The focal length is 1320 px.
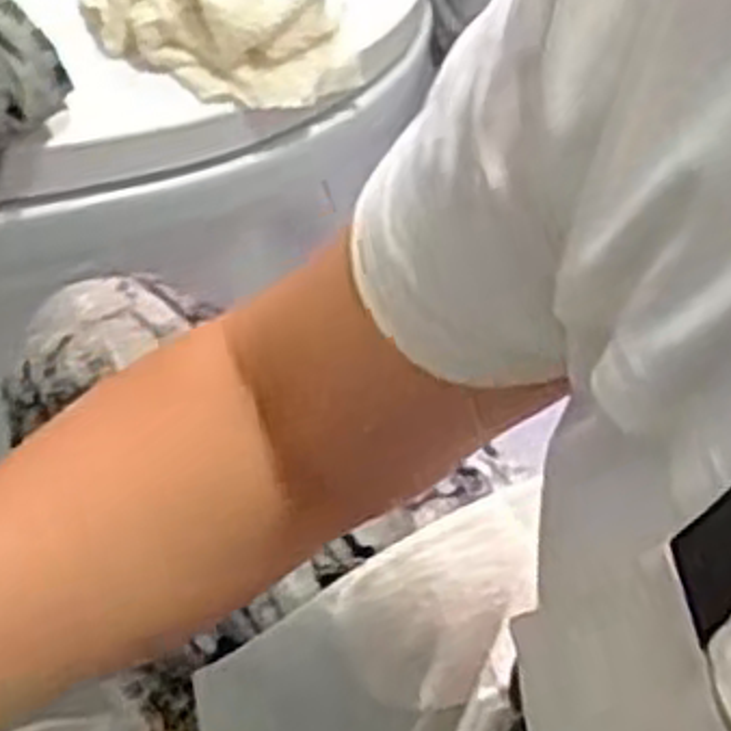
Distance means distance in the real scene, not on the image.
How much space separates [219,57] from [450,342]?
52.4cm

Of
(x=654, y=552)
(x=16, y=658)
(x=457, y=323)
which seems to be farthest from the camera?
(x=16, y=658)

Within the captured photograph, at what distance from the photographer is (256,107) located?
832 mm

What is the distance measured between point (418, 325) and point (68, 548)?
136 mm

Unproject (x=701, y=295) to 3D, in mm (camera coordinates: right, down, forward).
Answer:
(66, -14, 267)

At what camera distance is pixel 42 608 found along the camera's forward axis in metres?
0.397

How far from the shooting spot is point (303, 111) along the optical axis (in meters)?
0.852

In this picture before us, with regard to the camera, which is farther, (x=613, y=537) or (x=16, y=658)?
(x=16, y=658)

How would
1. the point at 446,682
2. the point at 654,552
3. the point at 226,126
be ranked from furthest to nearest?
the point at 226,126 → the point at 446,682 → the point at 654,552

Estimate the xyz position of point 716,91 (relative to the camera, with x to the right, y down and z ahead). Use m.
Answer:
(0.068, -0.053, 0.258)

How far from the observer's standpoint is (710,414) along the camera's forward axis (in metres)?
0.275

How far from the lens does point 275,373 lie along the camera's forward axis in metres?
0.410

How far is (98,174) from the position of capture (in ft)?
2.652

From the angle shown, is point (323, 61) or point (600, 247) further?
point (323, 61)

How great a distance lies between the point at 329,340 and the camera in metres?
0.411

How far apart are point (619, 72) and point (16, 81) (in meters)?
0.552

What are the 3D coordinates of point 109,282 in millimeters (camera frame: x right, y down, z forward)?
(-125, -40, 640)

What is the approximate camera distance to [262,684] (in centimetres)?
67.1

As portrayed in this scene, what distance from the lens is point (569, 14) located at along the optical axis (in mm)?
278

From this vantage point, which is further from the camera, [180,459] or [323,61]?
[323,61]

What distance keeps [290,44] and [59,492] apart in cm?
50.0

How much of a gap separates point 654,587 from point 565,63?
115mm

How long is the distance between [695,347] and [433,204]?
84 mm
